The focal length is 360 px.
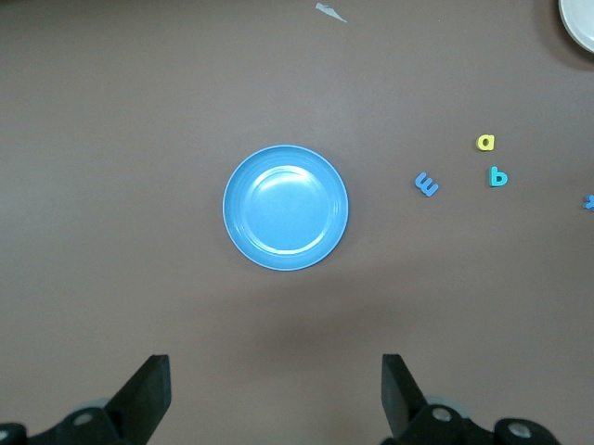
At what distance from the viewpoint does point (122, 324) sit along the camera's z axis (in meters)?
0.615

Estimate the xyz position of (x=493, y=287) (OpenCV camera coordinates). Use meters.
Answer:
(0.321, 0.102, 0.592)

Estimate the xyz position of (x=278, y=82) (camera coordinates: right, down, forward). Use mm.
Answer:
(-34, -231, 573)

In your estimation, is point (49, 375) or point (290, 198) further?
point (49, 375)

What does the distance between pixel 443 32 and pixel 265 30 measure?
0.279 meters

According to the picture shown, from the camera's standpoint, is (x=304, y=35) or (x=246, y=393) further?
(x=246, y=393)

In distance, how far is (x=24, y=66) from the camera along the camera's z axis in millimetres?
581

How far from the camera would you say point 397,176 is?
0.581 metres

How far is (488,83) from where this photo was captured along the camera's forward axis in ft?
1.851

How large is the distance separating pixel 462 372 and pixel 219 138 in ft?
1.851

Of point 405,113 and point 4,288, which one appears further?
point 4,288

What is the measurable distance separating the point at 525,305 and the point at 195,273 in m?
0.554

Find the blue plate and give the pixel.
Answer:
(286,208)

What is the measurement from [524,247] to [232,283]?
1.595ft

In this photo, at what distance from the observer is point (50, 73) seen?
1.906ft

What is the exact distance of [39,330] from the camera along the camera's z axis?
0.621m

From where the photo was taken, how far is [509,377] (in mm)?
605

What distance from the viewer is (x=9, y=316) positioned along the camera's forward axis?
62.0cm
